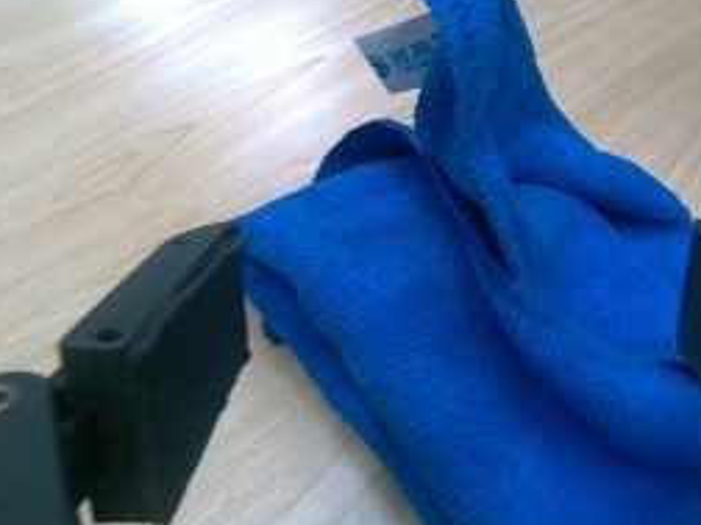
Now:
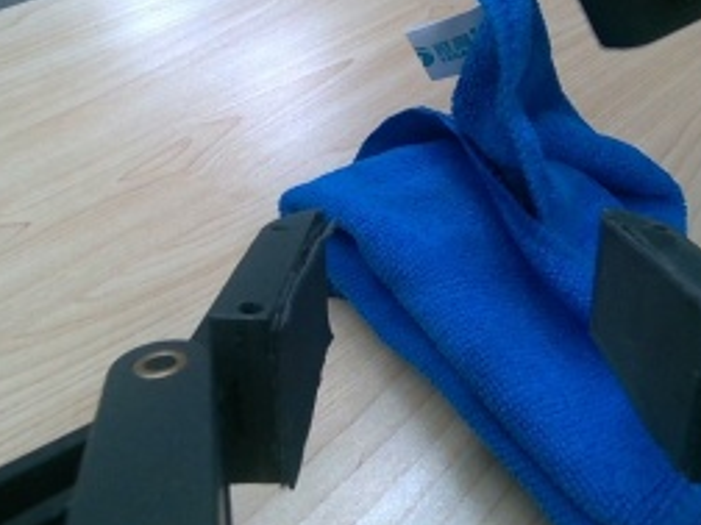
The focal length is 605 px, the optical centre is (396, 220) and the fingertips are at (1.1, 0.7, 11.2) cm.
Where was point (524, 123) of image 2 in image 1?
[490, 157]
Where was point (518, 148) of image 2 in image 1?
[483, 189]
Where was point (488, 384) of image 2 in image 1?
[443, 484]
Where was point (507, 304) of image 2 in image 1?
[473, 373]
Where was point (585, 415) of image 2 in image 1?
out of view
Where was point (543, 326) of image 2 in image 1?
[518, 398]
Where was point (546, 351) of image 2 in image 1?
[519, 434]
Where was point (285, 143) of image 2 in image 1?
[241, 154]
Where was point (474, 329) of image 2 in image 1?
[429, 410]
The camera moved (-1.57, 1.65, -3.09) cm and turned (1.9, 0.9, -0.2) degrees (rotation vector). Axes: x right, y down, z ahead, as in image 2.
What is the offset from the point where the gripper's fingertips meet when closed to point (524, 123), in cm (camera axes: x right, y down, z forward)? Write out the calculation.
In image 1: (490, 157)
Lens distortion: small
Corrected for the turn = (490, 157) rotated by (-1.9, -0.9, 0.2) degrees = (480, 178)
Disparity in y = 178 - 123 = 55 px
Pixels from centre = 178 - 220 = -42 px
Depth = (focal length * move down - pixels from centre * move ahead) / disparity = (605 * 1.65 - (-42) * (-3.09)) / 55 = (998.25 - 129.78) / 55 = 868.47 / 55 = 15.8 cm
Right of the camera = (x - centre x) * depth / focal length = (524 - 396) * 15.8 / 605 = 3.3 cm
Down from the camera = (y - centre y) * depth / focal length = (123 - 220) * 15.8 / 605 = -2.5 cm
Offset = (right, down, depth) - fingertips = (3.3, -2.5, 15.8) - (1.1, 0.7, 11.2) = (2.2, -3.2, 4.6) cm
Between the fingers? no
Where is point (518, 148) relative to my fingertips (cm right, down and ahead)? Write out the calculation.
In image 1: (483, 189)
Lens distortion: small
Corrected for the turn = (483, 189) rotated by (-1.9, -0.9, 0.2) degrees = (473, 209)
Disparity in y = 209 - 148 = 61 px
Pixels from centre = 209 - 220 = -11 px
Depth = (focal length * move down - pixels from centre * move ahead) / disparity = (605 * 1.65 - (-11) * (-3.09)) / 61 = (998.25 - 33.99) / 61 = 964.26 / 61 = 15.8 cm
Right of the camera = (x - centre x) * depth / focal length = (518 - 396) * 15.8 / 605 = 3.2 cm
Down from the camera = (y - centre y) * depth / focal length = (148 - 220) * 15.8 / 605 = -1.9 cm
Offset = (right, down, depth) - fingertips = (3.2, -1.9, 15.8) - (1.1, 0.7, 11.2) = (2.1, -2.6, 4.6) cm
Between the fingers? no
